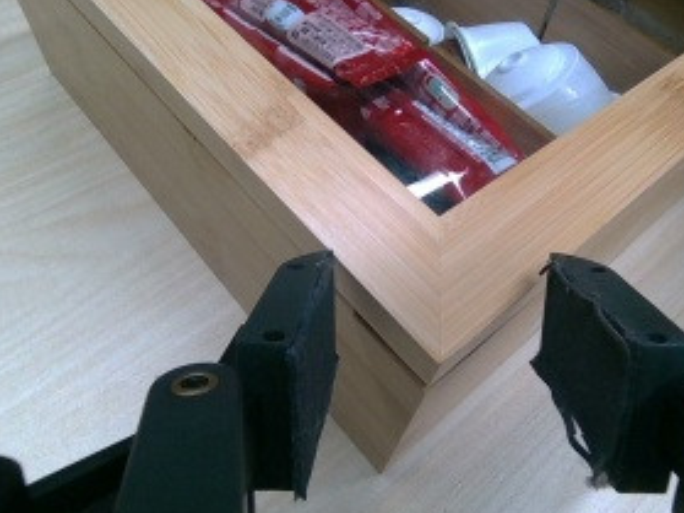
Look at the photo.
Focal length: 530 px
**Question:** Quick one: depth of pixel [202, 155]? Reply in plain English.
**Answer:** As far as I can tell, pixel [202, 155] is 13.9 cm from the camera.

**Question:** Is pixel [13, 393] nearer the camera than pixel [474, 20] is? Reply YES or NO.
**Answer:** YES

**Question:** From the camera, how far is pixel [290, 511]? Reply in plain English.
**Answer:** Seen from the camera, pixel [290, 511] lies at a depth of 15.7 cm.

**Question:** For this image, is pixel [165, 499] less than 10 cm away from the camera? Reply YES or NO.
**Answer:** YES

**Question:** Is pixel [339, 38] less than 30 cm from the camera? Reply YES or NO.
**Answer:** YES

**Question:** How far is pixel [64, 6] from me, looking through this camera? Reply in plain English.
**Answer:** Pixel [64, 6] has a depth from the camera of 17.4 cm.

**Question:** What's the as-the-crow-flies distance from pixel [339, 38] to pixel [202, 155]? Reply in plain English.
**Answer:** The actual distance between pixel [339, 38] and pixel [202, 155] is close to 5.2 cm.

